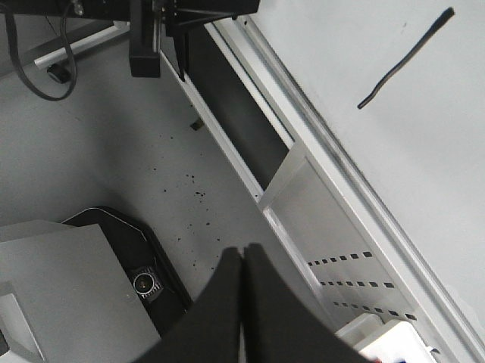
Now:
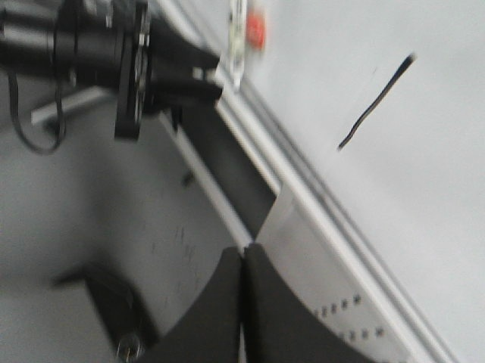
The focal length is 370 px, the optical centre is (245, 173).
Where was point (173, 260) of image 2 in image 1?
[185, 203]
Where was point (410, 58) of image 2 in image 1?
[447, 14]
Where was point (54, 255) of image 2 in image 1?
[68, 198]
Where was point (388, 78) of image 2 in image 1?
[421, 35]
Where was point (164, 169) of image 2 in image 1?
[172, 112]
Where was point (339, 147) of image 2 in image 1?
[360, 106]
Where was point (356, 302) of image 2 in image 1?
[366, 255]
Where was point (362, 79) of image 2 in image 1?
[390, 34]
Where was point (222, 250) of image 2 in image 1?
[232, 193]
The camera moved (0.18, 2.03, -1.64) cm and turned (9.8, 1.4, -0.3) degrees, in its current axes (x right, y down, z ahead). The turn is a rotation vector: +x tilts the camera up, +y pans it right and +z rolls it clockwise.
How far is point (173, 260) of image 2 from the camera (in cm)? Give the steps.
In image 1: (185, 203)
Lens distortion: small
Corrected for the turn = (185, 203) rotated by (-9.8, -1.4, 0.3) degrees = (173, 268)
Shift in y = 268 - 260 = 8 px, too small to triangulate
Estimated depth: about 114.0 cm
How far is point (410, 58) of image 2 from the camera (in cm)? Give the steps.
In image 1: (447, 14)
Lens distortion: small
Corrected for the turn = (447, 14) rotated by (-9.8, -1.4, 0.3) degrees = (425, 87)
Shift in y = 87 - 58 = 29 px
Pixels from centre = 87 - 173 = -86 px
Depth = (focal length * move down - pixels from centre * move ahead) / shift = (370 * 2.03 - (-86) * (-1.64)) / 29 = (751.1 - 141.04) / 29 = 610.06 / 29 = 21.0 cm
